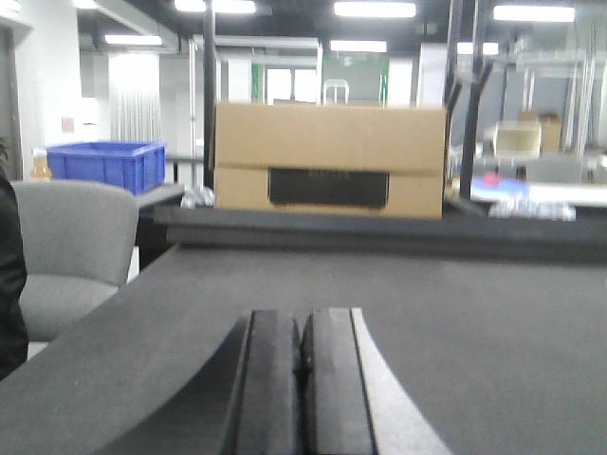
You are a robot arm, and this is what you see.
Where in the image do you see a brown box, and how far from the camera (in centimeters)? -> (327,142), 94.0 centimetres
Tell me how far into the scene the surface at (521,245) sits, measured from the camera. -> 92.0 centimetres
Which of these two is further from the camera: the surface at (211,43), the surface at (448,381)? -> The surface at (211,43)
